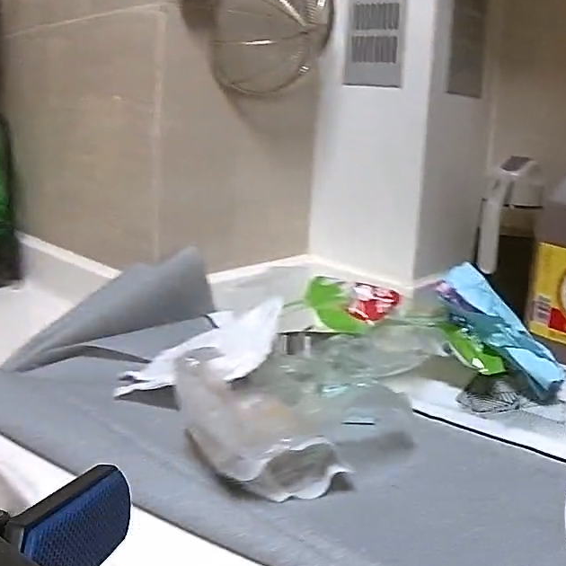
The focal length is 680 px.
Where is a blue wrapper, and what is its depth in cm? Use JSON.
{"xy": [473, 302], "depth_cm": 55.8}
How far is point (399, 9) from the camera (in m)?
0.671
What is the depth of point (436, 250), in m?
0.756
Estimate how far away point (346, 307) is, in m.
0.531
